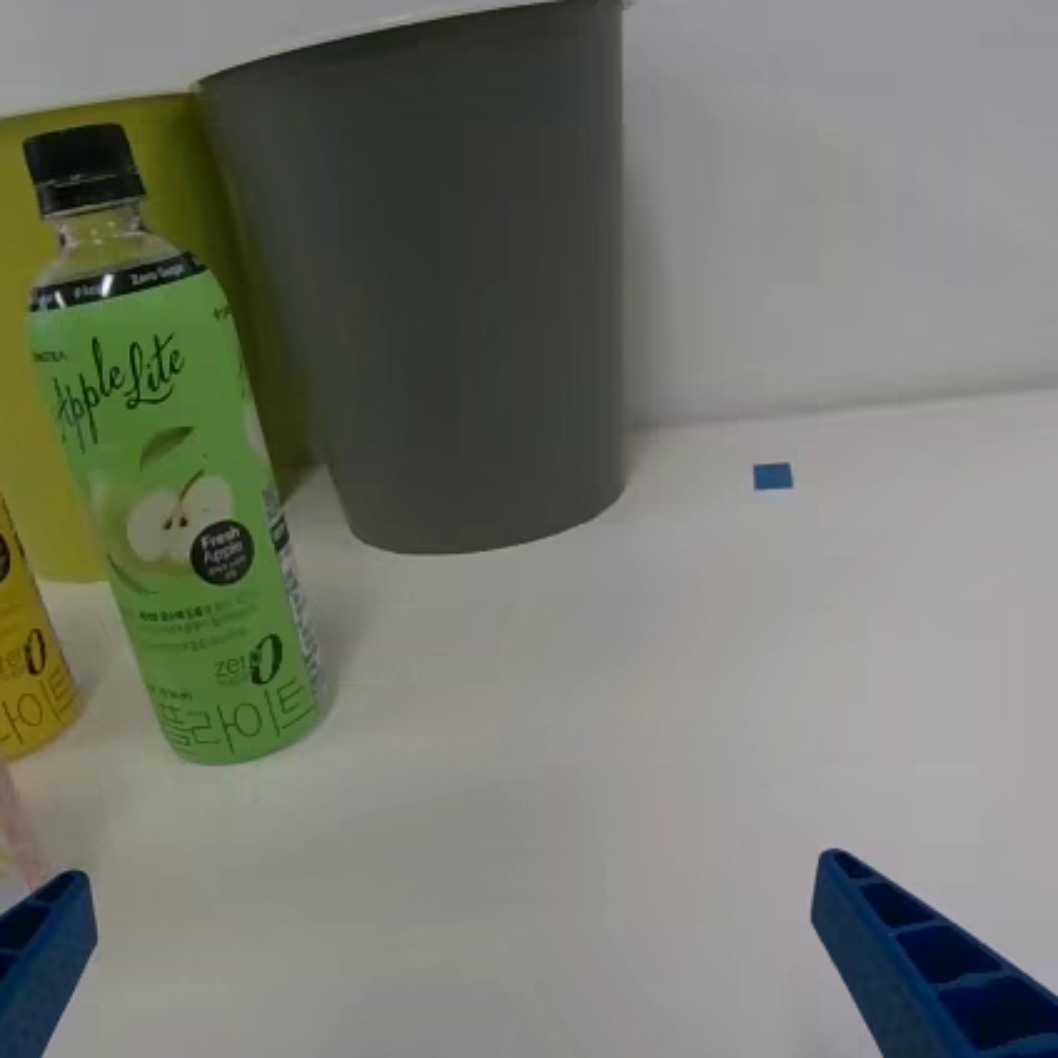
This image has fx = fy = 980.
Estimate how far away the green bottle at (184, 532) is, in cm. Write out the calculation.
Actual size ~ 20.4 cm
Edge pixels: (72, 129), (247, 759)
Size in pixels = sqrt((247 - 72)**2 + (759 - 129)**2) = 654 px
Depth = focal length * actual size / size in pixels = 980 * 20.4 / 654 = 30.6 cm
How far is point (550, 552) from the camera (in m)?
0.466
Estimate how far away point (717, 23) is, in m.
0.511
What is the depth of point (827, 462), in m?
0.509
